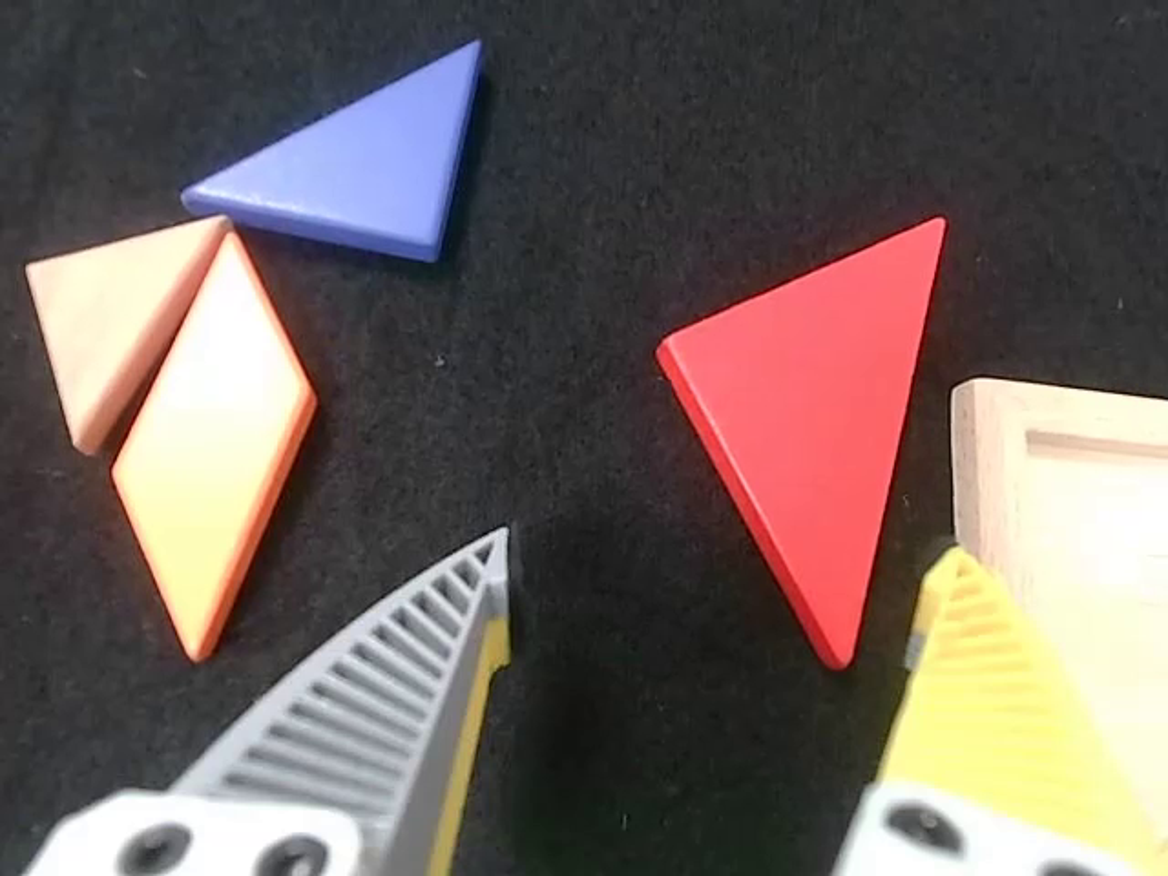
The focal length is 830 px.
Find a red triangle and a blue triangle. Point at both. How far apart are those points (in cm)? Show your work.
Red triangle: at (822, 400), depth ≈ 15.5 cm
Blue triangle: at (356, 165), depth ≈ 16.3 cm
Difference in the image plane ≈ 10.0 cm
Depth difference = 16.3 − 15.5 = 0.8 cm
Distance = √(difference in the image plane² + depth difference²) = √(10.0² + 0.8²) = 10.0 cm
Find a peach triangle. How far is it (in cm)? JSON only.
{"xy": [103, 318], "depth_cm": 14.7}
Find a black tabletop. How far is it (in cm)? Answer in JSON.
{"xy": [603, 218], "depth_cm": 17.4}
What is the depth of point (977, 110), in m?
0.19
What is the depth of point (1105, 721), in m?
0.16
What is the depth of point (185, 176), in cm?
16.5
